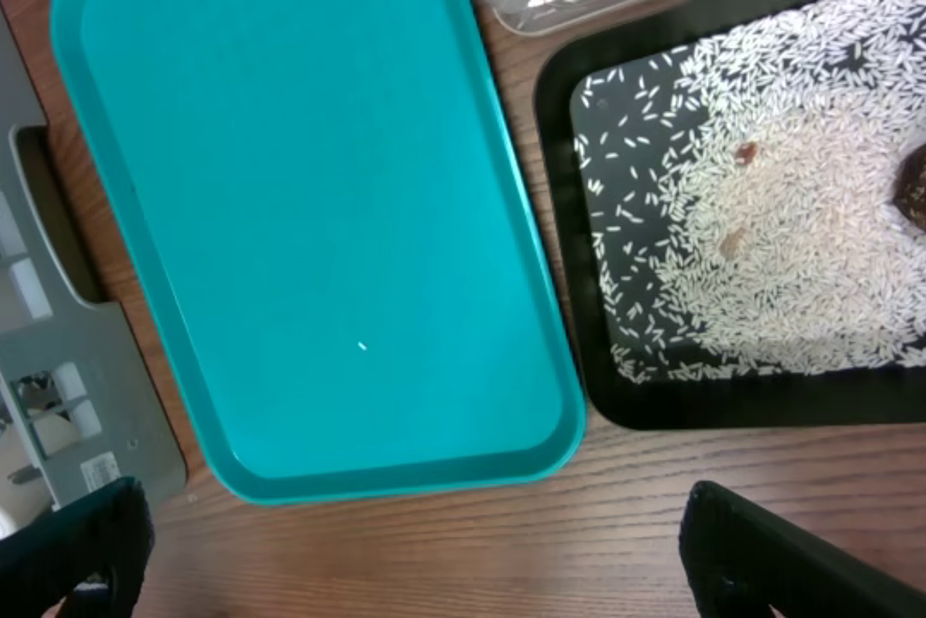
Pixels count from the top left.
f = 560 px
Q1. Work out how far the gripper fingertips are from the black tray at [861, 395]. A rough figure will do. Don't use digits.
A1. Eleven inches.

